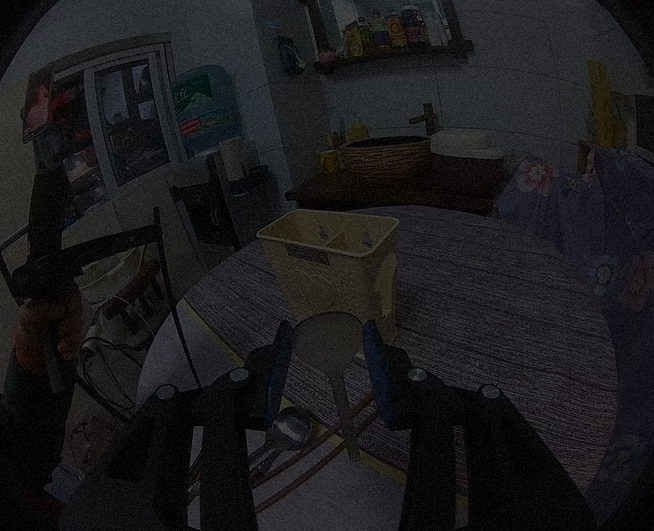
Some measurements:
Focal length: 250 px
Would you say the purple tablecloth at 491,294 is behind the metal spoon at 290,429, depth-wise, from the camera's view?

yes

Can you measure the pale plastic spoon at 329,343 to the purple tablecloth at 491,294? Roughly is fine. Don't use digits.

twelve inches

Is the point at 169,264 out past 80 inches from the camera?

no

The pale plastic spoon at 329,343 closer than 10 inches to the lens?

yes

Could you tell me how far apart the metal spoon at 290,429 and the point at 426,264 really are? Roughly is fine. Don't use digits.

thirteen inches

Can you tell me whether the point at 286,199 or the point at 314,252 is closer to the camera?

the point at 314,252

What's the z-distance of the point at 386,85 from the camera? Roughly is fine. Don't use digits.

thirty-seven inches

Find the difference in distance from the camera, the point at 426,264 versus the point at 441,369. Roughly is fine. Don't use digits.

seven inches

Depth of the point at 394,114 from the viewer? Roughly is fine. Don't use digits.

forty inches

